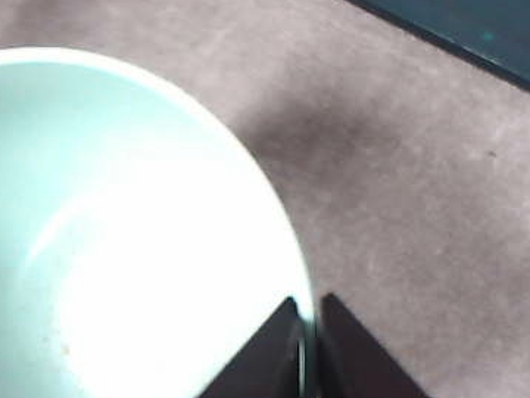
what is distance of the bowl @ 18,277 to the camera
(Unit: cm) Its depth is about 18.5 cm.
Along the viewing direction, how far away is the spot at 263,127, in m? About 0.239 m.
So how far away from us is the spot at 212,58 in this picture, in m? It's 0.250 m away.
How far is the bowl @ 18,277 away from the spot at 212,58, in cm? Just about 10.9 cm.
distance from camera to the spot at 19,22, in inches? It's roughly 10.9 in from the lens.
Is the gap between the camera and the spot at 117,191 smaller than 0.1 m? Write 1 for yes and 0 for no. 0
